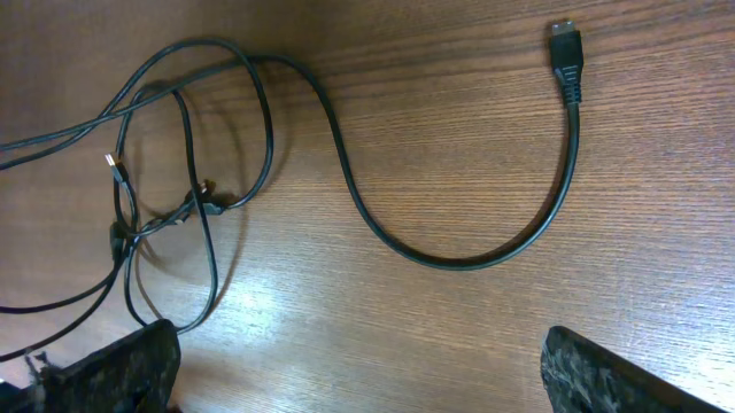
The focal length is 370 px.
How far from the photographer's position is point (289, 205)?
1.022 ft

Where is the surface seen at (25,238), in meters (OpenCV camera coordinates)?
(-0.511, 0.049, 0.557)

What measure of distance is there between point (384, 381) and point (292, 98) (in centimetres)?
23.4

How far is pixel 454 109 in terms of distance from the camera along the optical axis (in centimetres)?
24.0

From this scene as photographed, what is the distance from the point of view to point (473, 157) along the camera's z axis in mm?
237

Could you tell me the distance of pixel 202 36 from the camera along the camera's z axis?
34.3cm

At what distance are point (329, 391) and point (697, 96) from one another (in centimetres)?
31.3

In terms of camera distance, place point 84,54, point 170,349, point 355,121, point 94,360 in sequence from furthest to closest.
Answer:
point 84,54, point 355,121, point 170,349, point 94,360

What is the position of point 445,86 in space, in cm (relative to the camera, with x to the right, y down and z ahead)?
(5.2, -7.7, 24.2)

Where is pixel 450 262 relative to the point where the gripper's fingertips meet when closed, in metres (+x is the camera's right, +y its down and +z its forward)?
(0.058, 0.003, 0.156)

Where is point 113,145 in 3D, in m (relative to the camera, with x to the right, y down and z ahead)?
(-0.290, -0.070, 0.427)

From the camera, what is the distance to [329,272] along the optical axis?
0.30 meters

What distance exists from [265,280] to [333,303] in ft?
0.24

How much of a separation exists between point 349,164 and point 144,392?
0.21 meters

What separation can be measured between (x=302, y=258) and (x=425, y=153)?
0.14m

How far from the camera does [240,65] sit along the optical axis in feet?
1.06

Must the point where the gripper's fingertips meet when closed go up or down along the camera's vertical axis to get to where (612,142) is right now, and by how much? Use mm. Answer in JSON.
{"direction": "up", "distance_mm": 69}

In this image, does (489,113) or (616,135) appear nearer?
(616,135)

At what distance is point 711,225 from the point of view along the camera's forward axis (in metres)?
0.18

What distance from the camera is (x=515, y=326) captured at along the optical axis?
23.5 cm

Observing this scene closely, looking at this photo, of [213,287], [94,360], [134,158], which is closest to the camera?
[94,360]

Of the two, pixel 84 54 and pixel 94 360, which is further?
pixel 84 54

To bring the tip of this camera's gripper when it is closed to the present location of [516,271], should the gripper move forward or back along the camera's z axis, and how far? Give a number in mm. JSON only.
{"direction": "forward", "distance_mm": 136}

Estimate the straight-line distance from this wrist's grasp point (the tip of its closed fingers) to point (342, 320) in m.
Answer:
0.21

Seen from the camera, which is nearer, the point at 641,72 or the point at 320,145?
the point at 641,72

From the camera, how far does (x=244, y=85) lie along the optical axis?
324 millimetres

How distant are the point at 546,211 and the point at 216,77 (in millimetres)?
296
